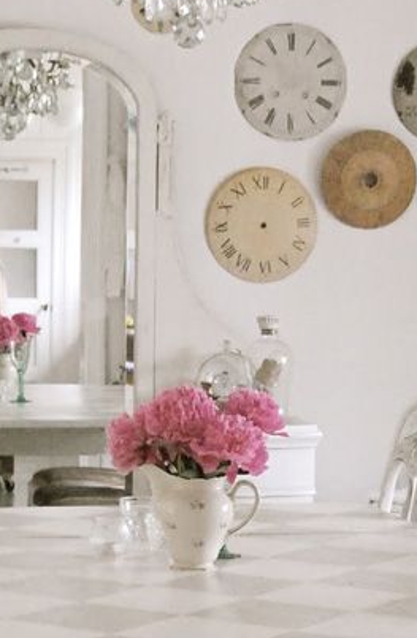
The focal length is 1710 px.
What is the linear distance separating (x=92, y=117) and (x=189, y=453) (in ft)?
7.18

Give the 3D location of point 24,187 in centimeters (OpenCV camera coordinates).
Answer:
(-51, -36, 479)

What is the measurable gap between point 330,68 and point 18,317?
44.5 inches

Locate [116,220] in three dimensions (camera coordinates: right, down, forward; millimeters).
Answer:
(-259, -276, 4851)

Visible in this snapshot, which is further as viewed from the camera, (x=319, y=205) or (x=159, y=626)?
(x=319, y=205)

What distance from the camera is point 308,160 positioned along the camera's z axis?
4899 millimetres

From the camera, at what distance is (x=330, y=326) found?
4931 mm

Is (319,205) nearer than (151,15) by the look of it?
No

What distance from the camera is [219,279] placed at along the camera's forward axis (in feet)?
16.0

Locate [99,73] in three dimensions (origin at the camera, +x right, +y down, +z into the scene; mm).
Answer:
(-303, -678, 4797)

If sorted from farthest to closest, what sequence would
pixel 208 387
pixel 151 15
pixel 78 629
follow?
1. pixel 208 387
2. pixel 151 15
3. pixel 78 629

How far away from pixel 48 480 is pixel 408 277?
3.92ft

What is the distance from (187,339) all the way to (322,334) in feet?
1.31

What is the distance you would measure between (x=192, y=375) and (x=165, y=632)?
98.8 inches

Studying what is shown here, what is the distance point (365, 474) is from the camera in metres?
4.95

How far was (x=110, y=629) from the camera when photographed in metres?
2.36

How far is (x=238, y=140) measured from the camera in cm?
487

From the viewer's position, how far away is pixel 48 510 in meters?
3.62

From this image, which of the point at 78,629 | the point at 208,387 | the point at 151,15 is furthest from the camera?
the point at 208,387

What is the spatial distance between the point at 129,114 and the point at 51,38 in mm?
299

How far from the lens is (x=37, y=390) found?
482cm

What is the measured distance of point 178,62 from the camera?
485 cm

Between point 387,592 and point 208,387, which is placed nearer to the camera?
point 387,592
